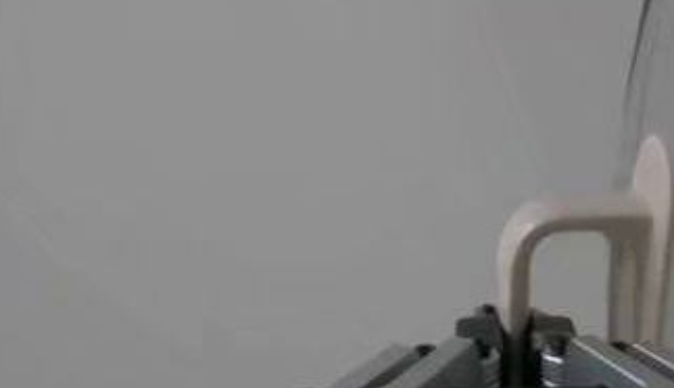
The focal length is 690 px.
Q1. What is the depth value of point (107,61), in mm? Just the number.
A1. 712

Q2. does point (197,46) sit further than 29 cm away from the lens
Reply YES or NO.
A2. YES

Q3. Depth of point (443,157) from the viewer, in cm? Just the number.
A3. 59.4

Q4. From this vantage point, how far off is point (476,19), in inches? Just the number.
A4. 21.4

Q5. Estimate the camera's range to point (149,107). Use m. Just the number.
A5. 0.710

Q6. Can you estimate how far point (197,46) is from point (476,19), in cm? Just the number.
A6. 26.8

